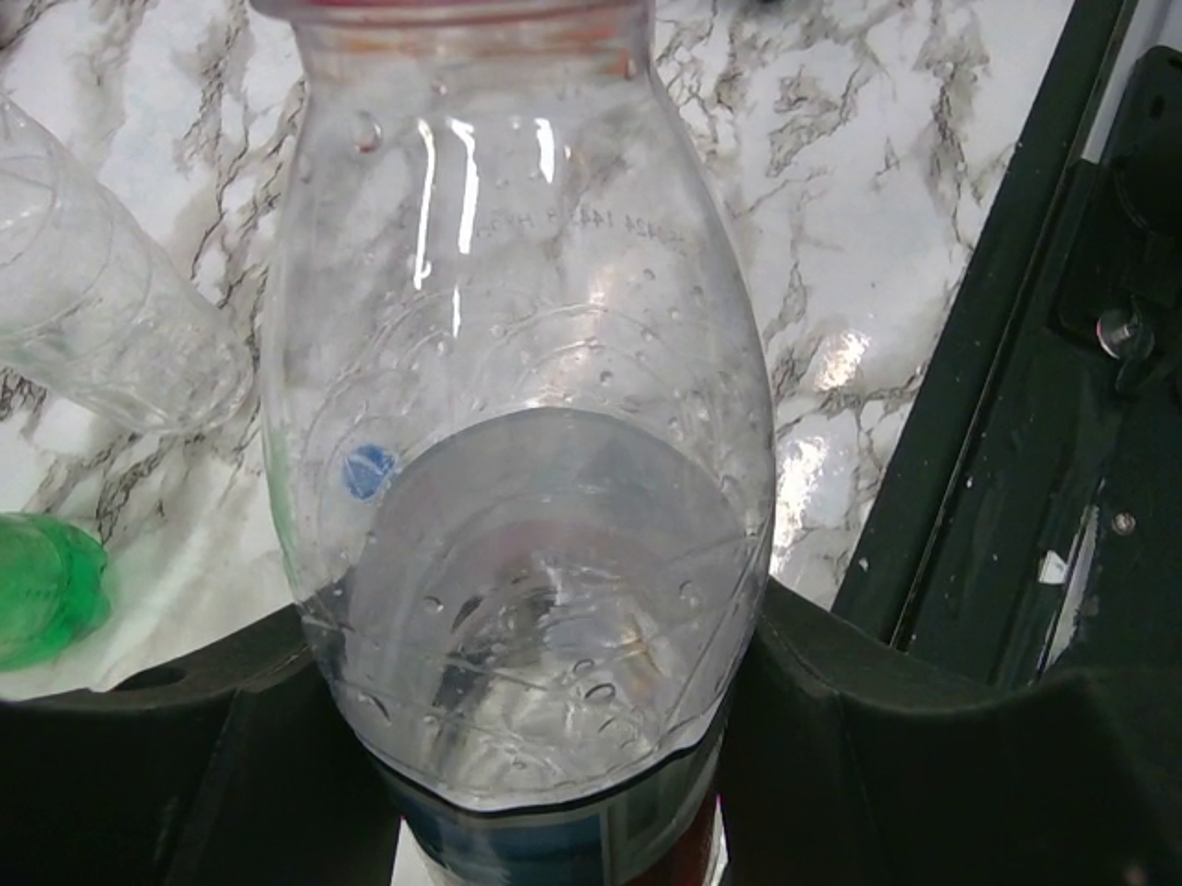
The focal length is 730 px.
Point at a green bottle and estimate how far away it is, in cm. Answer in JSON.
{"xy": [50, 563], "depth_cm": 26.3}
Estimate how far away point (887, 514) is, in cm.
34.4
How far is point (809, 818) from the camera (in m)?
0.069
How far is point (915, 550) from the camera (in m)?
0.342
